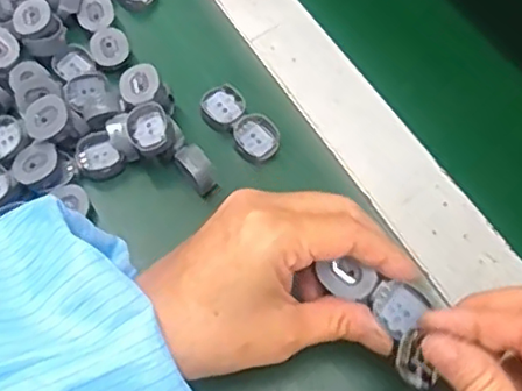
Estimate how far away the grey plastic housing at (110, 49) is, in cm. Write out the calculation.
Edge pixels: (109, 26), (109, 71)
Actual size ≈ 3.0 cm
Apparent size = 71 − 26 = 45 px
Focal length ≈ 690 px
Depth = focal length × actual size / apparent size = 690 × 3.0 / 45 = 46.0 cm
